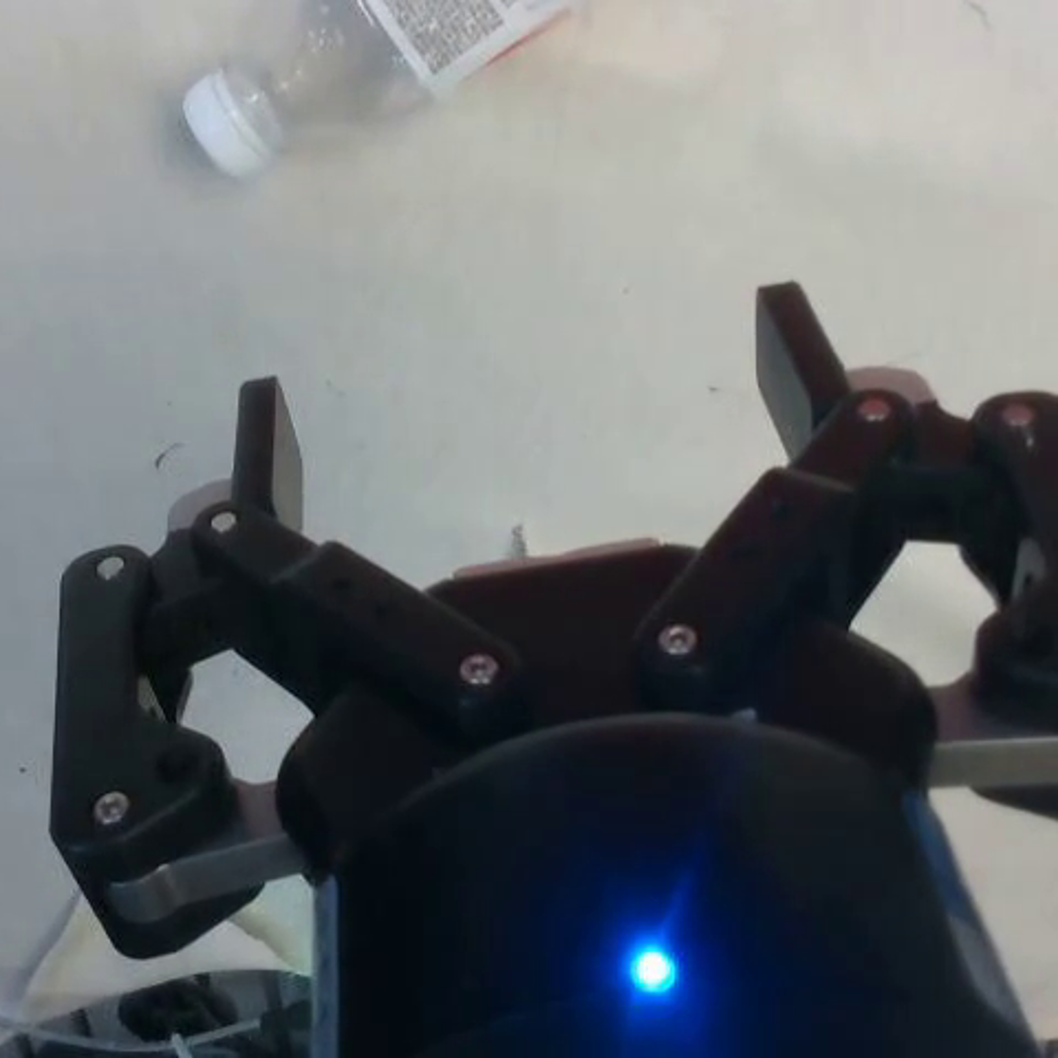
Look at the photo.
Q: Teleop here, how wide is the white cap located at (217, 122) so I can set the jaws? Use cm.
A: Approximately 1.7 centimetres.
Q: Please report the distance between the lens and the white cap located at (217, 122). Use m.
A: Approximately 0.429 metres.
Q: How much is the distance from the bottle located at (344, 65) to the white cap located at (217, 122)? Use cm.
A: Approximately 5.9 centimetres.
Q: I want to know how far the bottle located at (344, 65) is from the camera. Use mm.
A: Approximately 460 millimetres.
